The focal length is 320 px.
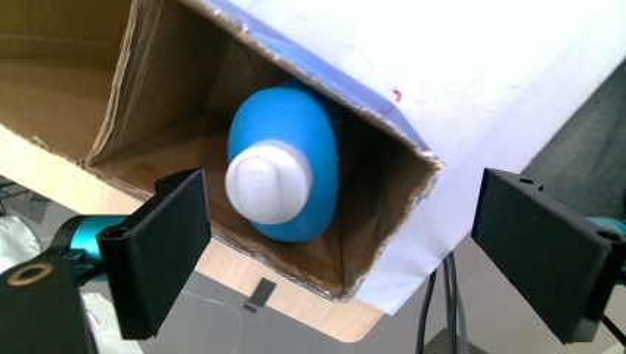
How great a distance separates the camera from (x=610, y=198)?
1.237 ft

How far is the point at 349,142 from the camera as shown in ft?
1.02

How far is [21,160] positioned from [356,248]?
16.61 inches

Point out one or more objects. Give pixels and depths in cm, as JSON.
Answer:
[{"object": "box", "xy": [169, 95], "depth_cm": 20.7}]

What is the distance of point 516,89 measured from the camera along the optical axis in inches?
11.28

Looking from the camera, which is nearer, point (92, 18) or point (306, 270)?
point (306, 270)

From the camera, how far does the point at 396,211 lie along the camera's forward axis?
6.55 inches

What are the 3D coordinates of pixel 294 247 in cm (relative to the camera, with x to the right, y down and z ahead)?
(-1.1, 4.3, 19.5)

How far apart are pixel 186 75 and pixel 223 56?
0.08 meters

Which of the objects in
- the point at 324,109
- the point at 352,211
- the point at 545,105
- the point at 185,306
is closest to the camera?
the point at 324,109

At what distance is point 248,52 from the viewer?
290mm

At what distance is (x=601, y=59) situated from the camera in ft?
0.89

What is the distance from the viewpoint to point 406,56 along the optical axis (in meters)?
0.28

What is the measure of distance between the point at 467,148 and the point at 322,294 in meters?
0.22

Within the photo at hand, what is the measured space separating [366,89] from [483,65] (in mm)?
104

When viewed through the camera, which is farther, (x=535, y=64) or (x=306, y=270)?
(x=535, y=64)

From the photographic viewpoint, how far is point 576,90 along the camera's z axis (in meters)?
0.28

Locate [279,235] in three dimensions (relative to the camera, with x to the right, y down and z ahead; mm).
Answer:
(-18, 31, 171)
